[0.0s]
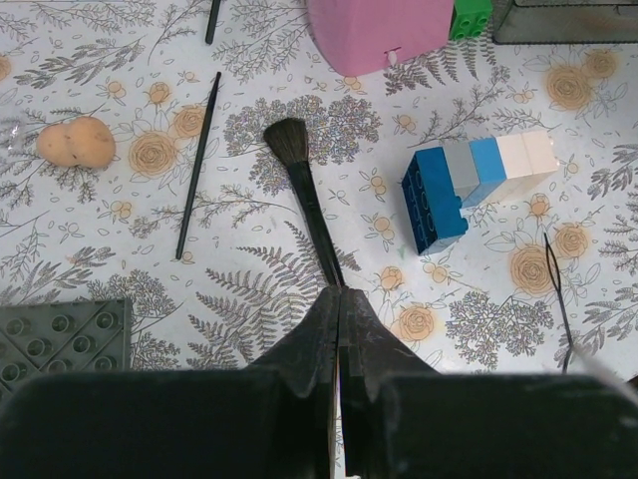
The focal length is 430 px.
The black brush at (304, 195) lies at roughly 13 inches from the camera.
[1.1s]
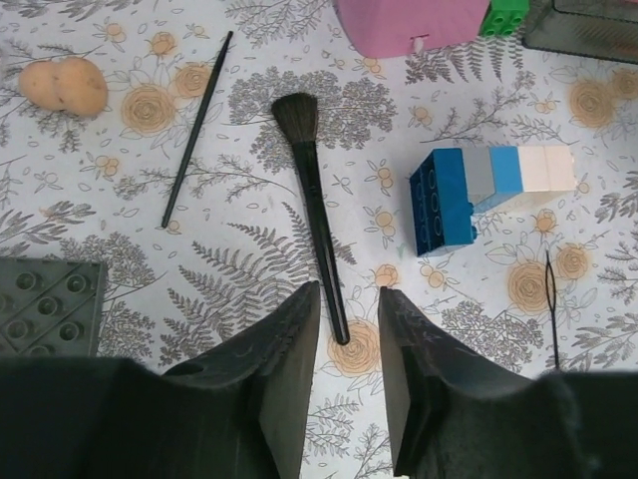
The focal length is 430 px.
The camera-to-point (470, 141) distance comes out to 13 inches.
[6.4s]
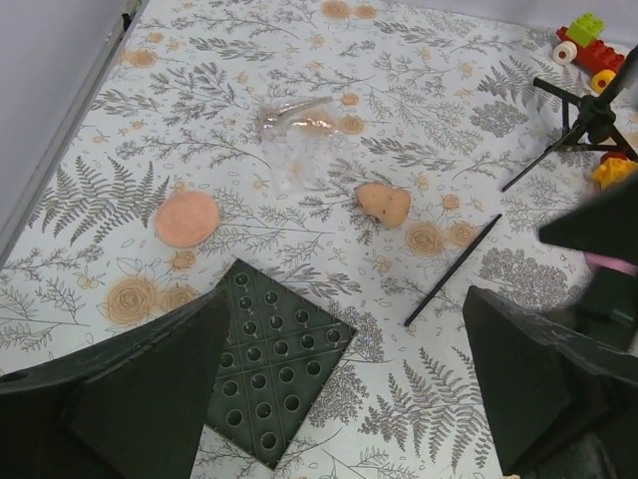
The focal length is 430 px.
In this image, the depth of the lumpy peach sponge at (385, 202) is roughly 16 inches.
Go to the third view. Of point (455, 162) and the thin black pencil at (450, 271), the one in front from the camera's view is the thin black pencil at (450, 271).
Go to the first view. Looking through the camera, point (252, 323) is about 13 inches away.
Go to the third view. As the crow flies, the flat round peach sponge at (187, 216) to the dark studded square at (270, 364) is 6 inches.
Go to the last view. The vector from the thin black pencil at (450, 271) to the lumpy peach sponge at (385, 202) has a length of 4 inches.
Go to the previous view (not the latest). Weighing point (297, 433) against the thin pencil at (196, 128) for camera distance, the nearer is point (297, 433).
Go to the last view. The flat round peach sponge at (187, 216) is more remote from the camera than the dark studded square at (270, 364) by 2 inches.
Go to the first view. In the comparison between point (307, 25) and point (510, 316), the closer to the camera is point (510, 316).
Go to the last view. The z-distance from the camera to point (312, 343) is 14 inches.
